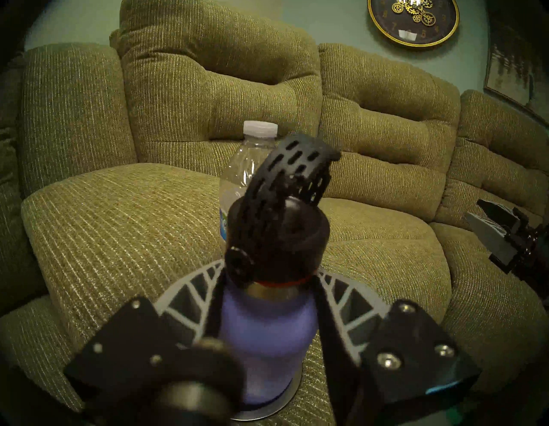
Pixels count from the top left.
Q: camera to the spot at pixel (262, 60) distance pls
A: 63.6 cm
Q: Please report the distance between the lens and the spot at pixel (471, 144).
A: 78.8 cm
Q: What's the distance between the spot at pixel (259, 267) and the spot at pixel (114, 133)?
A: 57.1 cm
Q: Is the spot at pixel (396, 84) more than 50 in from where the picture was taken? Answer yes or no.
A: no
